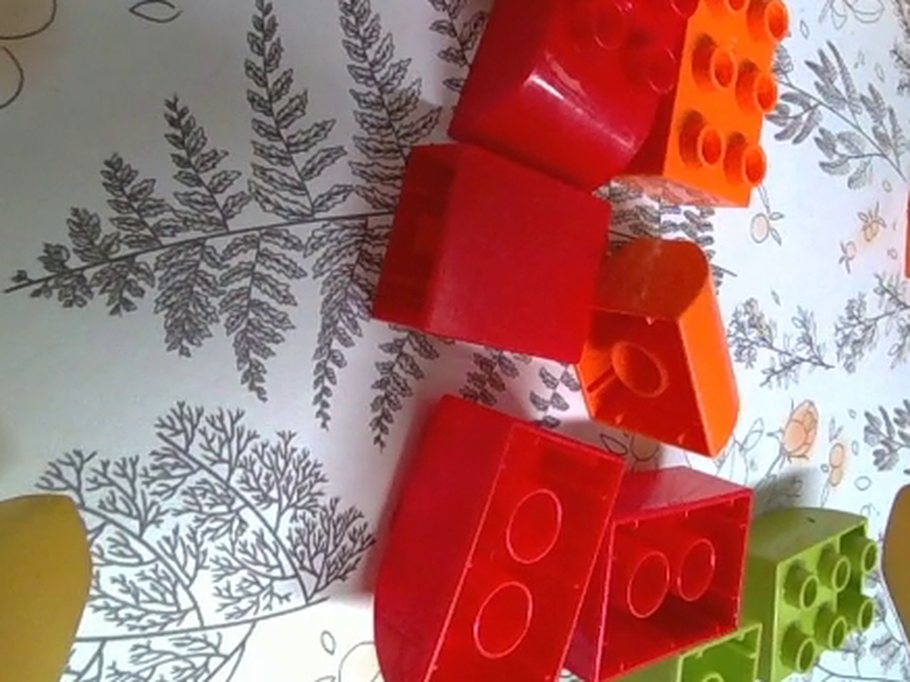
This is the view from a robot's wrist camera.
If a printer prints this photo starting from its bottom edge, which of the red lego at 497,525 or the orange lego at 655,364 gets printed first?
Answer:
The red lego.
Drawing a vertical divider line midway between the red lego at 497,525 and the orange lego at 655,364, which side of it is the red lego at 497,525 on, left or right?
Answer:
Left.
